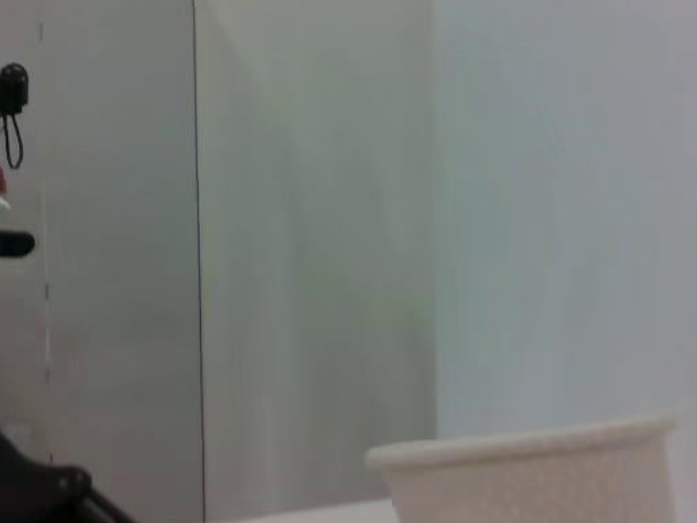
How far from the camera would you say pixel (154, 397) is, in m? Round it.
Roughly 1.7 m.
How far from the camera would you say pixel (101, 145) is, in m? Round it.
Roughly 1.7 m.
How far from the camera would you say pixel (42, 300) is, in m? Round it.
Roughly 1.7 m.
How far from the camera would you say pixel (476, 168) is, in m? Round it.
Roughly 0.8 m.
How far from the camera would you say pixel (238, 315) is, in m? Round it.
Roughly 1.6 m.
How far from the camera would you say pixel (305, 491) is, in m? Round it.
Roughly 1.4 m.
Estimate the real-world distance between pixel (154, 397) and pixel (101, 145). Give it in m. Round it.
Just about 0.5 m.
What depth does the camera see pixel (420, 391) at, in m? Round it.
Looks like 1.1 m.
